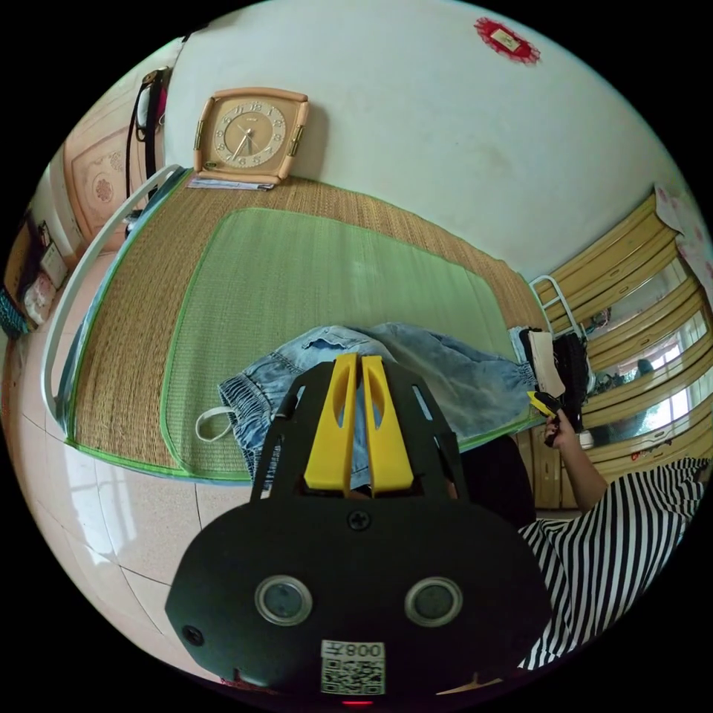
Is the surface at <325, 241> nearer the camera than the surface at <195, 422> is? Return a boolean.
false

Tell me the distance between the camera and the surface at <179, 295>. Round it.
37 cm

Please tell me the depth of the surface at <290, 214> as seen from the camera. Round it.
58 cm

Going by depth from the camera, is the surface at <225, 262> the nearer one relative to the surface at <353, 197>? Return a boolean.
true

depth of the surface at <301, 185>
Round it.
65 cm

